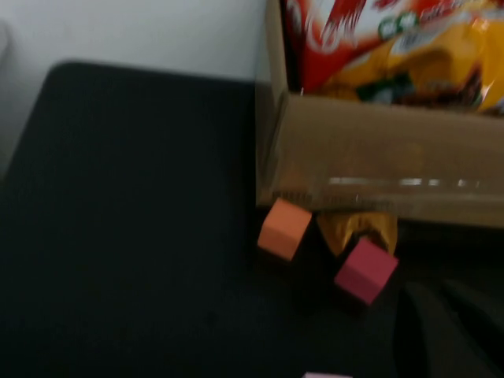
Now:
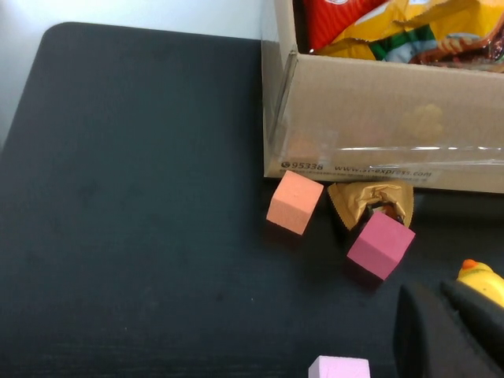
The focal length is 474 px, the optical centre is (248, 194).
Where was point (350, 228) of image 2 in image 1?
[336, 255]
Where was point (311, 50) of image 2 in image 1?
[301, 91]
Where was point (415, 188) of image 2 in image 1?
[399, 219]
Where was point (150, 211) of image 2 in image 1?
[149, 235]
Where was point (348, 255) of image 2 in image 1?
[335, 280]
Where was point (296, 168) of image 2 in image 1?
[287, 197]
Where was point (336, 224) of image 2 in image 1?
[324, 250]
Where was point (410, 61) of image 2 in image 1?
[392, 103]
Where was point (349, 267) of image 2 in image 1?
[336, 291]
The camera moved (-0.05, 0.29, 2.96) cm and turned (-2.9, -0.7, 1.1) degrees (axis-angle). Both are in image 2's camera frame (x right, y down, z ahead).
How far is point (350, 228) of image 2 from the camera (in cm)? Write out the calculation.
Same point in image 1: (336, 255)
Lens distortion: small
Corrected for the turn = (336, 255) rotated by (2.9, 0.7, -1.1) degrees = (342, 229)
Parallax in x = 342 − 350 = -8 px, too small to triangulate
Estimated depth ≈ 45.1 cm
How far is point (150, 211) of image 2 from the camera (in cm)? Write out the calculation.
Same point in image 1: (149, 235)
Lens distortion: small
Corrected for the turn = (149, 235) rotated by (2.9, 0.7, -1.1) degrees = (156, 213)
Parallax in x = 156 − 150 = 6 px, too small to triangulate
Estimated depth ≈ 45.4 cm
